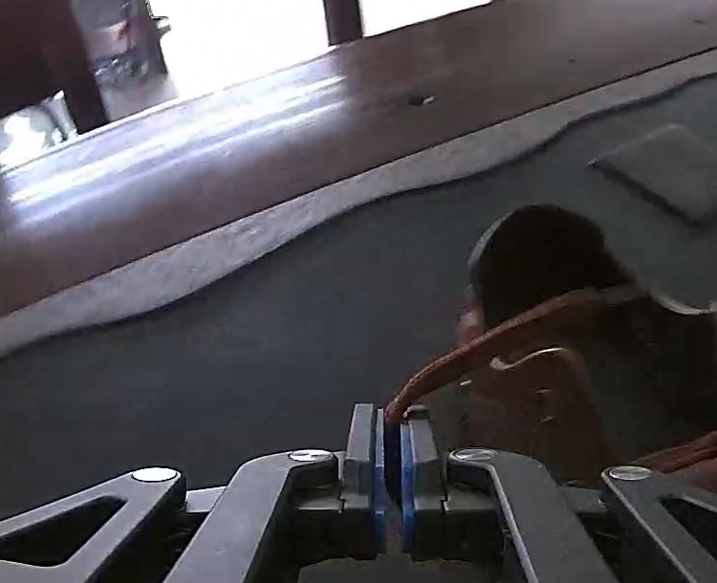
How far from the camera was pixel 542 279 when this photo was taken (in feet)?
0.97

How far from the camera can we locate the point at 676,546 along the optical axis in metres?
0.07

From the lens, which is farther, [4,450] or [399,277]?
[399,277]

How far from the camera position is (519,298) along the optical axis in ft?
0.96

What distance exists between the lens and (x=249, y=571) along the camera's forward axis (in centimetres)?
7.3

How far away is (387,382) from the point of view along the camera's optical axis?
13.44 inches

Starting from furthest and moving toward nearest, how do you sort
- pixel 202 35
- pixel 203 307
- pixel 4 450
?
pixel 202 35 > pixel 203 307 > pixel 4 450

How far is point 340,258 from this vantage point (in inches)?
16.36

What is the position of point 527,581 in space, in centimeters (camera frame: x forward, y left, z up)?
(7.0, -1.8, -3.1)

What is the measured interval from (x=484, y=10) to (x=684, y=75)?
0.757 feet

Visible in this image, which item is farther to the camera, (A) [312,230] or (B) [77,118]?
(B) [77,118]

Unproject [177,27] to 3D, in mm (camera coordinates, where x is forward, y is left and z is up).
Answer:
(2762, 763, 1088)

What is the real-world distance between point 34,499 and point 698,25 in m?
0.70

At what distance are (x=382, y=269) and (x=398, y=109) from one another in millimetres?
191

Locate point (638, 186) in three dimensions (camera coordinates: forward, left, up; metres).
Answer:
(0.432, -0.180, 0.066)

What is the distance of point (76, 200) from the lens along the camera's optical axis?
1.633 feet

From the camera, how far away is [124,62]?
234.7cm

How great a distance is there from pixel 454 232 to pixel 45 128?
1911 mm

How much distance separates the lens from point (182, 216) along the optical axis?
0.47 meters

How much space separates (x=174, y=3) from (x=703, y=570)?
3.21 metres

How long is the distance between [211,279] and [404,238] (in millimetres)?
117

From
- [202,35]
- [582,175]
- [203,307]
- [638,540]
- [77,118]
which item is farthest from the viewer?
[202,35]
